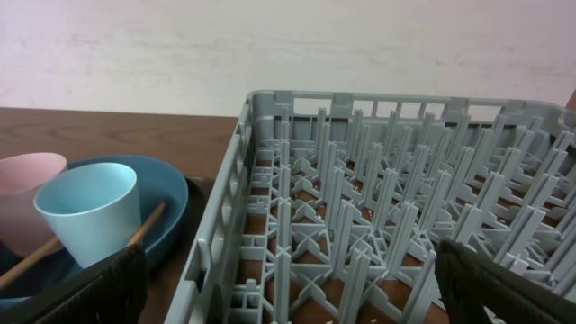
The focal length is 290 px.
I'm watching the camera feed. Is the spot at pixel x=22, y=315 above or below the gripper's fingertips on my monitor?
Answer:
below
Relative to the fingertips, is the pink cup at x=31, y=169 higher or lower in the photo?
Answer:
higher
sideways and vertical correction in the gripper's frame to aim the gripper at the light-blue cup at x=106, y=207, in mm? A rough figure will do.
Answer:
left: 143 mm and down: 59 mm
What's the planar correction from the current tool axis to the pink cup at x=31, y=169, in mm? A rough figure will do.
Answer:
left: 259 mm and down: 59 mm
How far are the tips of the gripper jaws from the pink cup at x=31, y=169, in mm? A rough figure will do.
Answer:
327 mm
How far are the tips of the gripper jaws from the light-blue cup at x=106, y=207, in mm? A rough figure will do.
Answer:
198 mm
